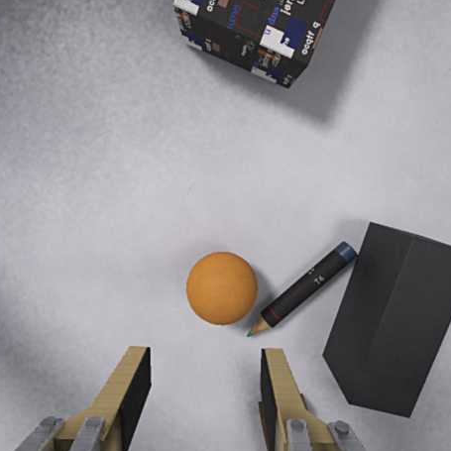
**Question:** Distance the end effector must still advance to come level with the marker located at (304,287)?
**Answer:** Around 9.9 centimeters.

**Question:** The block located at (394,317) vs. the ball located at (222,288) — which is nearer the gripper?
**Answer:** The ball.

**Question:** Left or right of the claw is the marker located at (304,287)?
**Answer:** Right.

